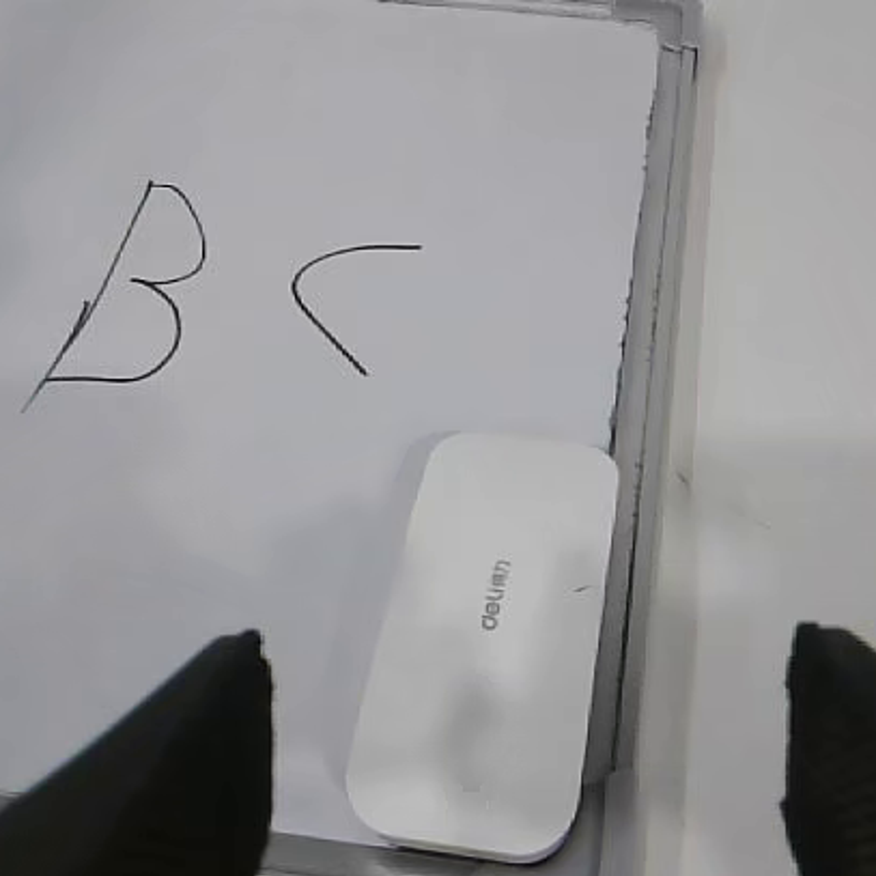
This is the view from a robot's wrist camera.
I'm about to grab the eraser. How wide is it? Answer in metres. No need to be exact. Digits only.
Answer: 0.06
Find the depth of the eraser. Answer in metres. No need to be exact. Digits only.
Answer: 0.30
